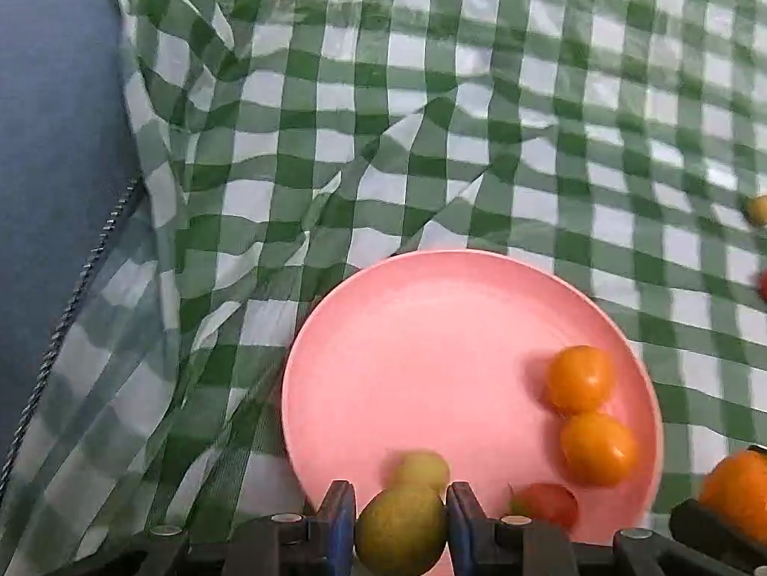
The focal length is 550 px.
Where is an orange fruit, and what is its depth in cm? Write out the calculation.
Location: (580, 375)
Endpoints: (574, 346), (583, 411)
Size in pixels = √((583 - 574)² + (411 - 346)²) = 66 px
Physical size ≈ 3.5 cm
Depth = focal length · physical size / size in pixels = 550 · 3.5 / 66 = 29.2 cm
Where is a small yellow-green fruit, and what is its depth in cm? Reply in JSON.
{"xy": [403, 522], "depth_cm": 12.6}
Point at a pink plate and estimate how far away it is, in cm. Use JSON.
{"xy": [432, 348], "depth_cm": 30.2}
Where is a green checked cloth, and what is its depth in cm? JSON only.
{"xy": [556, 66], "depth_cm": 44.0}
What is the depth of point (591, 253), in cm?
36.6
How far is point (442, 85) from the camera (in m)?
0.429
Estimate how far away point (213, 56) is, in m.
0.354
